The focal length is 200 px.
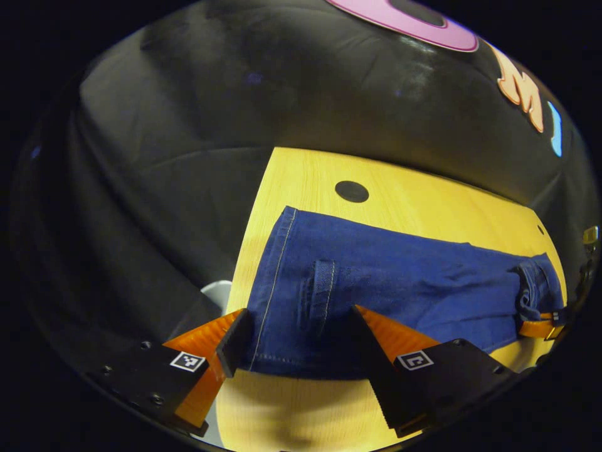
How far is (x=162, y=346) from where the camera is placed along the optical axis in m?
0.062

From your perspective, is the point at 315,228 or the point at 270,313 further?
the point at 315,228

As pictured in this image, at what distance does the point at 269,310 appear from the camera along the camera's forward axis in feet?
0.475

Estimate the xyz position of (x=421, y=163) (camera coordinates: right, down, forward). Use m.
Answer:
(0.247, -0.147, 0.342)

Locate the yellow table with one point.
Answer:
(339, 402)

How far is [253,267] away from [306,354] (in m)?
0.099

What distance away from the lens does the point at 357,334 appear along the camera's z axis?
0.118m

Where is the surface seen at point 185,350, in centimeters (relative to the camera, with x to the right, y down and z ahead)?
(-5.7, 7.0, 6.9)

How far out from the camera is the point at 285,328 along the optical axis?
5.32 inches

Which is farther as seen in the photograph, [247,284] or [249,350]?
[247,284]

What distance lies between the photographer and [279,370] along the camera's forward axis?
110 mm

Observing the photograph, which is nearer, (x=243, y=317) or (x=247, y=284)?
(x=243, y=317)

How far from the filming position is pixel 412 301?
0.509ft

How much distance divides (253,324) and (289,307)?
3.3 cm

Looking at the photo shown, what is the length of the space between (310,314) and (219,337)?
0.250 ft

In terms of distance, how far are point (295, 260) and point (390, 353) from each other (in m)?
0.124

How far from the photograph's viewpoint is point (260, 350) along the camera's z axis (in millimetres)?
120

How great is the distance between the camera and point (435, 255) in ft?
0.644
